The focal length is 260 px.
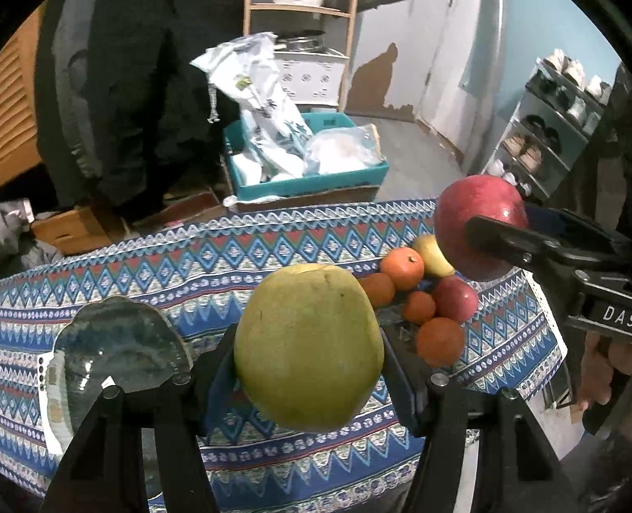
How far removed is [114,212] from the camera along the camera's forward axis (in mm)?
658

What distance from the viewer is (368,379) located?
0.08 meters

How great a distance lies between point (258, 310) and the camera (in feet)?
0.28

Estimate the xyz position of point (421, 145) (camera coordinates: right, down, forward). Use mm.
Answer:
(673, -707, 1432)

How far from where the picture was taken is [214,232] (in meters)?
0.34

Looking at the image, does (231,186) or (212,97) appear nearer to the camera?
(212,97)

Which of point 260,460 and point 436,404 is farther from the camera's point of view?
point 260,460

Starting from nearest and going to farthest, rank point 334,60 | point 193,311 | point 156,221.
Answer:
point 193,311 < point 334,60 < point 156,221

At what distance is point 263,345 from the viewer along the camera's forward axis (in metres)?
0.08

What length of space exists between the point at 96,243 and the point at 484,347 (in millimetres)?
1064

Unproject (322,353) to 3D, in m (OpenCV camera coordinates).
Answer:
(0.002, 0.030, 0.076)

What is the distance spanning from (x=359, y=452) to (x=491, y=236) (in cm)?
24.9

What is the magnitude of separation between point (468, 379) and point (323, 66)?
2.509 ft

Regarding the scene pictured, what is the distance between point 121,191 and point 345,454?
23.63 inches

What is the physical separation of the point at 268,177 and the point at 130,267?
347 millimetres

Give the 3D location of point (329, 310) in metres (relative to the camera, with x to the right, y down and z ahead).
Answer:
(0.004, 0.017, 0.080)

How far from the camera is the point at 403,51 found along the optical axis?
3.855 ft

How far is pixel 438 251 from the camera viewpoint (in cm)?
34.0

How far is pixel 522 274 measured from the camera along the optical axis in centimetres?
39.0

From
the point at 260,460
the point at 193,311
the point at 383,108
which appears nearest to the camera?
the point at 260,460

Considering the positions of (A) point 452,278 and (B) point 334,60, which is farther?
(B) point 334,60

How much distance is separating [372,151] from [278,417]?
1.809 ft

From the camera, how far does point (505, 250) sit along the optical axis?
94 mm
